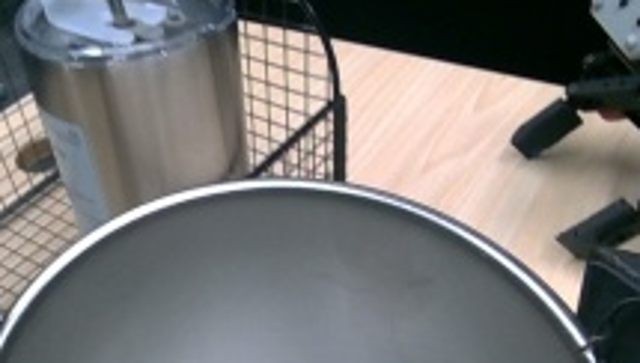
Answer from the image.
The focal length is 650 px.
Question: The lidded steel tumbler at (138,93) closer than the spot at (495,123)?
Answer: yes

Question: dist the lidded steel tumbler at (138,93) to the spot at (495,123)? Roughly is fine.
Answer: 32 cm

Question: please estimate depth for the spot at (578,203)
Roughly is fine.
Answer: 42 cm

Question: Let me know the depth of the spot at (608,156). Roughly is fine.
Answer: 46 cm

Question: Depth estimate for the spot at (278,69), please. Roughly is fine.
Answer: 56 cm

